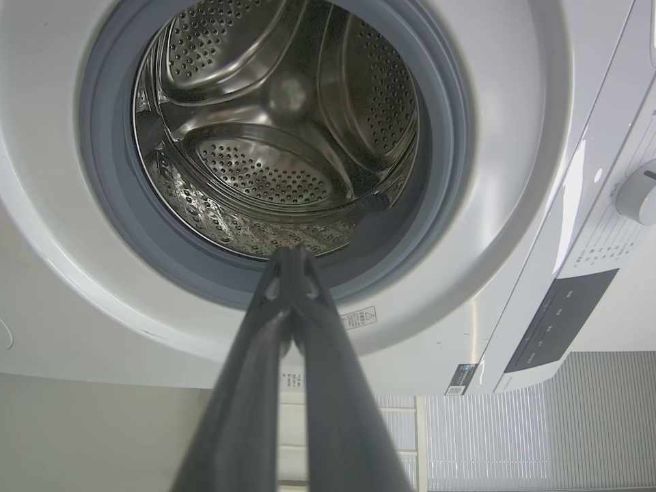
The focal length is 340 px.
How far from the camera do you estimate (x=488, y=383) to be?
17.93 inches

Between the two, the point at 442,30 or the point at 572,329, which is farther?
the point at 572,329

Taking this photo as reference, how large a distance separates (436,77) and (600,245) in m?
0.24

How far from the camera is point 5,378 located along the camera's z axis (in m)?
0.51

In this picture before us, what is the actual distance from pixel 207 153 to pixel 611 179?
627mm

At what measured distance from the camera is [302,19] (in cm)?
54.0

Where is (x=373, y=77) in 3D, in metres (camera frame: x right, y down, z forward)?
(0.080, -0.300, 0.598)

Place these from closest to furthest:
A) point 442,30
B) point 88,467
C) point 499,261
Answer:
point 442,30 → point 499,261 → point 88,467

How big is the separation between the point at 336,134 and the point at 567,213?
0.44 meters

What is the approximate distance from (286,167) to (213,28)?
27.9cm

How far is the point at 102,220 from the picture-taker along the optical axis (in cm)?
32.1

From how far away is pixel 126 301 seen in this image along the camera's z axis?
376 mm

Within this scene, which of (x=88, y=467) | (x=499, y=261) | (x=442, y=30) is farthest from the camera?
(x=88, y=467)

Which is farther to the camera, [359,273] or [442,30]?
[359,273]

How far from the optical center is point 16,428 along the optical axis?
0.53m

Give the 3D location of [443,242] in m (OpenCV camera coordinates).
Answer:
(0.114, -0.003, 0.346)

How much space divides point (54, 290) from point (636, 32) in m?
0.57

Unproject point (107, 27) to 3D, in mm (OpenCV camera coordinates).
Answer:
(-165, -165, 229)

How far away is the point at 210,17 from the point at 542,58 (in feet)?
1.71

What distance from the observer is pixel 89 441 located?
2.367 ft

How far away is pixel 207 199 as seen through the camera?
67.0 cm

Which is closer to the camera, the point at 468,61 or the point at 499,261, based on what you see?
the point at 468,61

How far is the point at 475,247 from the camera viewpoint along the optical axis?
349 mm
